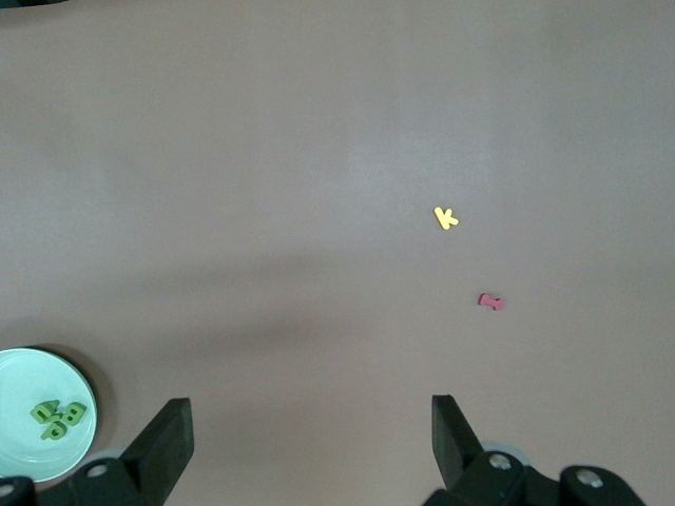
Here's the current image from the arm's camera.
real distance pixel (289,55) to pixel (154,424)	20.9 in
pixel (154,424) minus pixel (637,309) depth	-17.9 in
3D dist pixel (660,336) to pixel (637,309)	2.1 in
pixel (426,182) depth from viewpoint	22.3 in
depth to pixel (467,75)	21.7 in
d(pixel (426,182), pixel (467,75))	6.1 in
